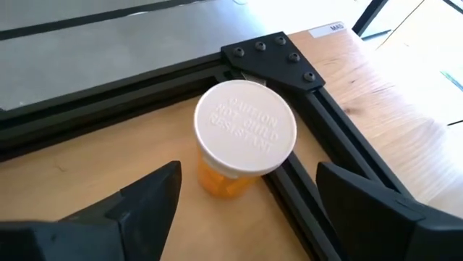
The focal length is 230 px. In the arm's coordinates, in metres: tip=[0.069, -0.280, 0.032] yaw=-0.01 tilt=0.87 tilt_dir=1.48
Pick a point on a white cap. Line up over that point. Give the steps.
White cap: pixel (246, 134)
Going straight down, the gripper lands at: (252, 168)
Gap right in the image ≈ -0.006 m
Gap up in the image ≈ 0.009 m
Image right, in the arm's axes = (cos(yaw), sin(yaw)) = (cos(-0.01), sin(-0.01)) = (1.000, -0.010)
Image up, in the arm's axes = (-sin(yaw), cos(yaw)) = (0.010, 1.000)
Move = gap right × image right + gap up × image up = -0.006 × (1.000, -0.010) + 0.009 × (0.010, 1.000) = (-0.006, 0.009) m
Target = tip + move = (0.069, -0.280) + (-0.006, 0.009) = (0.063, -0.271) m
Distance to move = √((-0.006)² + 0.009²) = 0.011 m
Lined up before moving (within 0.02 m)? 0.011 < 0.02, so yes
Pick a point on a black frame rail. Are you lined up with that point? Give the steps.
Black frame rail: pixel (304, 182)
Going straight down, the gripper lands at: (252, 168)
Gap right in the image ≈ 0.038 m
Gap up in the image ≈ 0.004 m
Image right, in the arm's axes = (cos(yaw), sin(yaw)) = (cos(-0.01), sin(-0.01)) = (1.000, -0.010)
Image up, in the arm's axes = (-sin(yaw), cos(yaw)) = (0.010, 1.000)
Move = gap right × image right + gap up × image up = 0.038 × (1.000, -0.010) + 0.004 × (0.010, 1.000) = (0.038, 0.004) m
Target = tip + move = (0.069, -0.280) + (0.038, 0.004) = (0.107, -0.276) m
Distance to move = √(0.038² + 0.004²) = 0.038 m
Lined up (within 0.02 m)? 0.038 ≥ 0.02, so no
